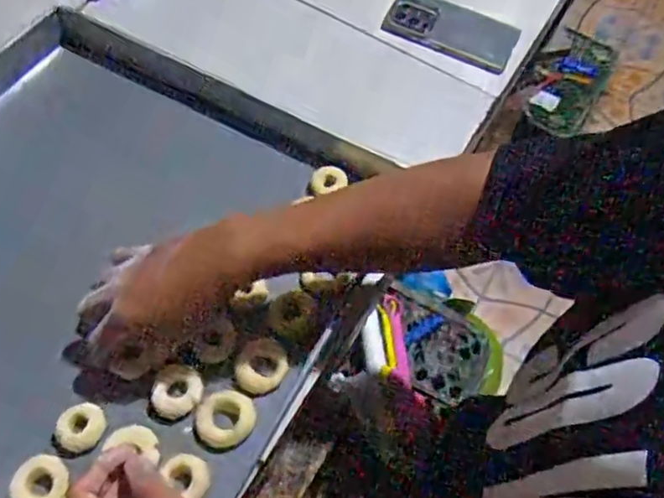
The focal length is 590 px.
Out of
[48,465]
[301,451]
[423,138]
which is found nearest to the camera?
[48,465]

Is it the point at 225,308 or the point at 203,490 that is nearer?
the point at 203,490

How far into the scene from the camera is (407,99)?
80.4 centimetres

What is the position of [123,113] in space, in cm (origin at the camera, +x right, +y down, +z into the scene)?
(-23.7, -15.4, 67.4)

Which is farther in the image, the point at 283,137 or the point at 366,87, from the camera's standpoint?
the point at 366,87

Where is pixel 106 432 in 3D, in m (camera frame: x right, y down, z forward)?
(-0.192, 0.156, 0.506)

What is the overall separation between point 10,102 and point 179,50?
26.4 cm

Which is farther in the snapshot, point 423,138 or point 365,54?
point 423,138

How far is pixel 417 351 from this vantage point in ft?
2.410

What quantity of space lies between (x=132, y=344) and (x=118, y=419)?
6.5 centimetres

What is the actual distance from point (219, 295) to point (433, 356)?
0.316 metres

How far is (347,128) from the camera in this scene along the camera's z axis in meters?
0.892

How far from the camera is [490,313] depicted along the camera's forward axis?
4.831 ft

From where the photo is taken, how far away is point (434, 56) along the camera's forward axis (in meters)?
0.730

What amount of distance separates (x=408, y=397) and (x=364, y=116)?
16.04 inches

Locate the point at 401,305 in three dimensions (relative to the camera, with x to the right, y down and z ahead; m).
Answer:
(0.089, 0.073, 0.759)

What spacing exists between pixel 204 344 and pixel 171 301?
0.160ft

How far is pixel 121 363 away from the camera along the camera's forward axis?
52.8 cm

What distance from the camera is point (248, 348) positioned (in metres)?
0.546

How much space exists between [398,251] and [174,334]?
0.213 m

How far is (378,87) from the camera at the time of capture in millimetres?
803

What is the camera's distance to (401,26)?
744mm

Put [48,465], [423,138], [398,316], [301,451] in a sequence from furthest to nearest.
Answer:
[423,138] → [398,316] → [301,451] → [48,465]
